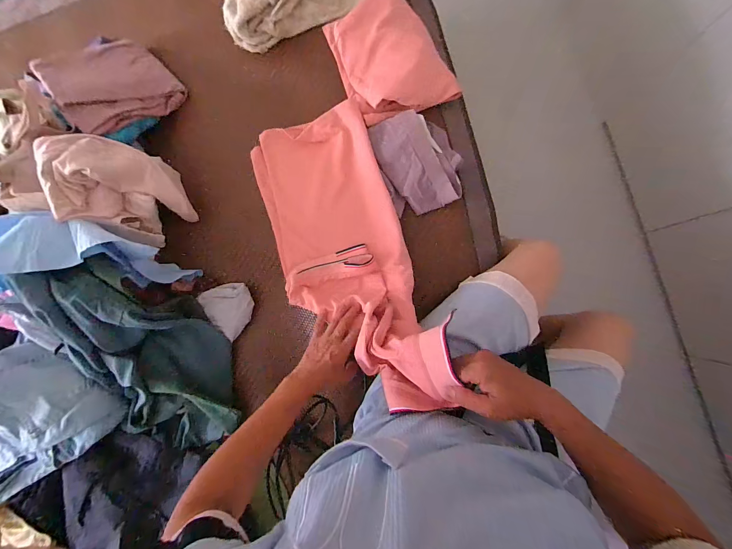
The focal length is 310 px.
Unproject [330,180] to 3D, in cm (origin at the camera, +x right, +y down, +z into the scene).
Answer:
(-6.9, -18.3, 59.9)

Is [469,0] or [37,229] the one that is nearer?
[37,229]

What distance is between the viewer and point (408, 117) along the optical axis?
55.6cm

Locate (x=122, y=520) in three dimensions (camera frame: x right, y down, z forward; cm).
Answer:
(-42.3, 42.7, 53.5)

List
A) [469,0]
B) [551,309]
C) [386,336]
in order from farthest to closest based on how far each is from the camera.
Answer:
[469,0]
[551,309]
[386,336]

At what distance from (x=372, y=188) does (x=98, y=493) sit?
734 mm

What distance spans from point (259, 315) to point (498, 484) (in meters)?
0.484

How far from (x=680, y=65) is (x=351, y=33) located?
84.7 centimetres

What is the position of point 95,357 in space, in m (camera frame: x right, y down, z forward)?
(-0.455, 0.139, 0.518)

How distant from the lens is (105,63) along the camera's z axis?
60.6cm

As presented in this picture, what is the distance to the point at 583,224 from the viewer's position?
122.4 centimetres

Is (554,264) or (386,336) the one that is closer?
(386,336)

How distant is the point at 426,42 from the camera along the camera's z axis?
22.28 inches

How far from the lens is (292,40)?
640 millimetres

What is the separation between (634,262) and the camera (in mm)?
1039

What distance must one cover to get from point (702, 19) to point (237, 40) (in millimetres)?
1018

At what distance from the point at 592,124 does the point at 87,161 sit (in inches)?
58.67

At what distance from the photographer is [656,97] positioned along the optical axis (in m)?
0.897

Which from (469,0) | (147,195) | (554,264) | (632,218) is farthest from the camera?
(469,0)

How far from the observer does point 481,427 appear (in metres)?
0.389

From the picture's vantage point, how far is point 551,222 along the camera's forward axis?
1.412 meters

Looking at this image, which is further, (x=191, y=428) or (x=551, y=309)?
(x=551, y=309)

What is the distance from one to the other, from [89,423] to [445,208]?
2.445 ft
